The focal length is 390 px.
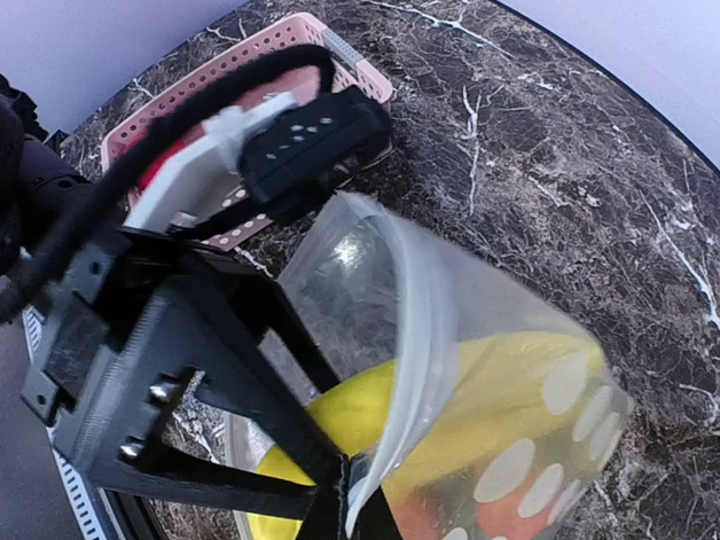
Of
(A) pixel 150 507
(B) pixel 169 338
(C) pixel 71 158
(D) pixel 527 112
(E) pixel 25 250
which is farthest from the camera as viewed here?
(C) pixel 71 158

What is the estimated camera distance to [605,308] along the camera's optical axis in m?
0.30

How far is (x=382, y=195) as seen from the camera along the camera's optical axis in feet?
1.24

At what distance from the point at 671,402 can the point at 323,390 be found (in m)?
0.31

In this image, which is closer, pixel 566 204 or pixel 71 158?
pixel 566 204

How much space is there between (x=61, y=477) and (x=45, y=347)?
16.75 inches

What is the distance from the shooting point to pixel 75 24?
453 millimetres

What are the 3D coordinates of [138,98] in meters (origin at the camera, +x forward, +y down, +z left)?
(0.544, -0.290, 0.370)

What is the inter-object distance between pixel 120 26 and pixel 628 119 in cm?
78.1

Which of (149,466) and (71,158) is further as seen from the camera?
(71,158)

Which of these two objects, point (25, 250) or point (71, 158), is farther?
point (71, 158)

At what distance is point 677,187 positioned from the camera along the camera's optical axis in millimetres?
318

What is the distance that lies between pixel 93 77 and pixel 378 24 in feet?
1.71

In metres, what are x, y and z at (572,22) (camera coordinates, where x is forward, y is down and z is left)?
(0.402, -0.331, -0.288)

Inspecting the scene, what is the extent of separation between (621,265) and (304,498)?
1.108ft

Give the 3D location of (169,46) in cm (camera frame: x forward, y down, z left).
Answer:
(57.5, -40.7, 34.3)

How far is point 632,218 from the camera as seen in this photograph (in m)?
0.32

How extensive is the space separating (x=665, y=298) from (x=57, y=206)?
16.99 inches

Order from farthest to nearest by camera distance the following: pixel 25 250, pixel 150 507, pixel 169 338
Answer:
1. pixel 150 507
2. pixel 25 250
3. pixel 169 338

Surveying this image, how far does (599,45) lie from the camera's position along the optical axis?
39.2cm

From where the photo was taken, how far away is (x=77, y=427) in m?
0.09

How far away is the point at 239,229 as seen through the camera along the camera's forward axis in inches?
14.42

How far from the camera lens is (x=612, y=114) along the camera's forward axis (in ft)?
1.19
